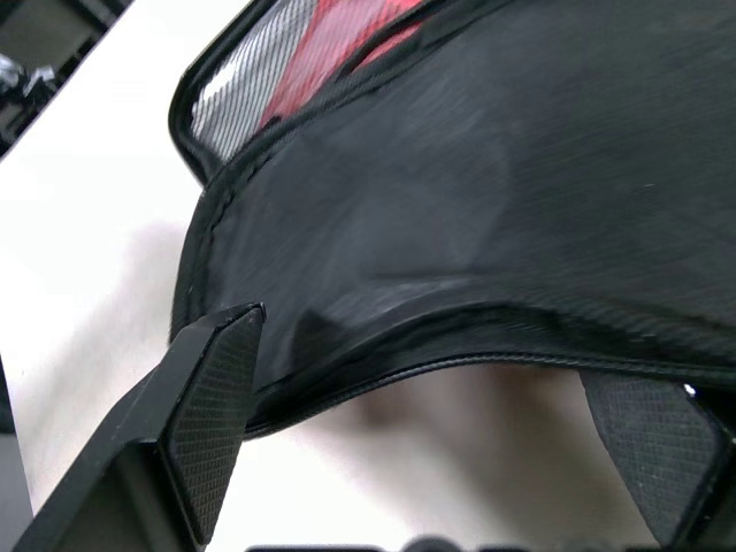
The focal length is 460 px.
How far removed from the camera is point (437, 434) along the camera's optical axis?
0.414 ft

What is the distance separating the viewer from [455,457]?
0.121 metres

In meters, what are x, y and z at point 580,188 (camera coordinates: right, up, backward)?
(0.046, 0.018, -0.094)

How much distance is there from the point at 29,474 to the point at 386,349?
221mm

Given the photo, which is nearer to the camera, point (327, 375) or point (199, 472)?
point (199, 472)

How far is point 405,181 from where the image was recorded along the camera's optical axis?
123mm

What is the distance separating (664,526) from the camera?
0.069 meters

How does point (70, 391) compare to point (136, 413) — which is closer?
point (136, 413)

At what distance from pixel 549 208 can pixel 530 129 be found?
25mm

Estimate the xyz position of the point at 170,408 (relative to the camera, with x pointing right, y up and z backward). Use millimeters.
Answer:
(-27, -19, -63)

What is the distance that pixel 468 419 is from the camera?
0.124 metres

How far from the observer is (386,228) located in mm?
116

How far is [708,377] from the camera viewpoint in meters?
0.066

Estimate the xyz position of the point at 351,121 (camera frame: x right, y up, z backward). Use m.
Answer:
(-0.004, 0.050, -0.146)

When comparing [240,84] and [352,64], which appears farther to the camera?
[240,84]

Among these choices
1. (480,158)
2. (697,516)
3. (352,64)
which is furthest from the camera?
(352,64)

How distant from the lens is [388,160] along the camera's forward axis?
13.0cm

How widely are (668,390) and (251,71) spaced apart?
23.0 centimetres

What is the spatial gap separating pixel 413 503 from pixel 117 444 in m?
0.087

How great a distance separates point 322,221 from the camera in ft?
0.436

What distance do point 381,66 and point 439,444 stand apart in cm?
11.9

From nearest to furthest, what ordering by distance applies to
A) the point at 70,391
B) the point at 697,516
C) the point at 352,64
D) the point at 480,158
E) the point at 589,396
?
the point at 697,516 → the point at 589,396 → the point at 480,158 → the point at 352,64 → the point at 70,391

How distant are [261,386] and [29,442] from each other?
19.6 centimetres
